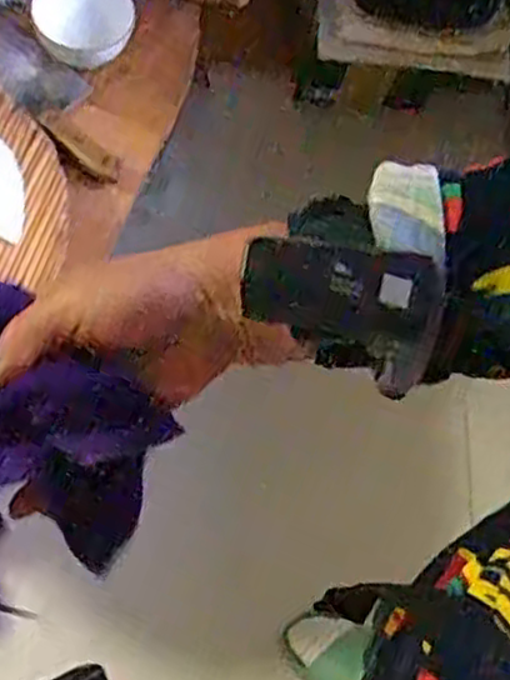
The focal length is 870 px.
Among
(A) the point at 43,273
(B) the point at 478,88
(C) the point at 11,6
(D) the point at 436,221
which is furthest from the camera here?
(B) the point at 478,88

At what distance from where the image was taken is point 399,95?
127.5 centimetres

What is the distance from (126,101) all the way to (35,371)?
811 millimetres

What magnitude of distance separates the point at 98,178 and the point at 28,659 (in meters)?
0.68

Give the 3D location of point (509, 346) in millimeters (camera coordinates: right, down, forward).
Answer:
(103, 2, 362)

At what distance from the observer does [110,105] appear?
1105 millimetres

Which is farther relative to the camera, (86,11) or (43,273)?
(86,11)

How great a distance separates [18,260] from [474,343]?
675 mm

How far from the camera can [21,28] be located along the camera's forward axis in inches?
41.75

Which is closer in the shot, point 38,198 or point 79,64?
point 38,198

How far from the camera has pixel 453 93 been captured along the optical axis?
1.29 m

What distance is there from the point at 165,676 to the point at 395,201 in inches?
43.10

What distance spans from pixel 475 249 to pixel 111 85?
84.9 cm

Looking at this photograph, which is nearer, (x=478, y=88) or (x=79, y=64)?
(x=79, y=64)

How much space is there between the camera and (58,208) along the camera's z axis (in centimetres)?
93.6

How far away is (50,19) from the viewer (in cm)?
103.7

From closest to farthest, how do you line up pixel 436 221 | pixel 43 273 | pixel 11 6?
pixel 436 221 < pixel 43 273 < pixel 11 6

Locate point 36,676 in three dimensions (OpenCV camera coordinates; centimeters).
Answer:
(-31.1, 47.7, 123.6)

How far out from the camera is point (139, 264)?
14.51 inches

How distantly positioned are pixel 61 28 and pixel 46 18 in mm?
21

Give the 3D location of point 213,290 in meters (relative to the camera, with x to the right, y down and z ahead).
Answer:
(-0.018, -0.021, 0.372)

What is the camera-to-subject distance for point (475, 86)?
50.18 inches

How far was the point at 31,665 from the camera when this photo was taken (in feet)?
3.98
